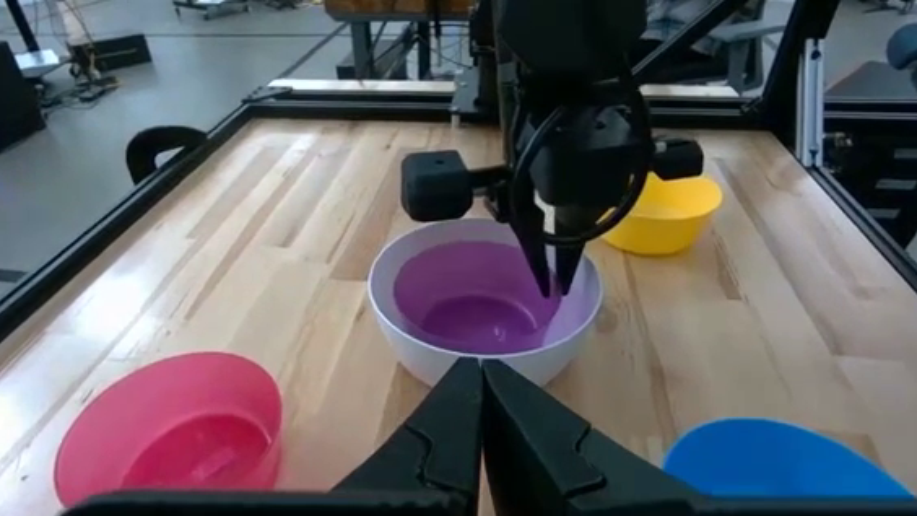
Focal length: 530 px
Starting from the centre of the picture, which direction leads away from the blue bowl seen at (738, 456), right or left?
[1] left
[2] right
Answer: [1] left
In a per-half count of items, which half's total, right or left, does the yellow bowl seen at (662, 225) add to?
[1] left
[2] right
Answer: [2] right
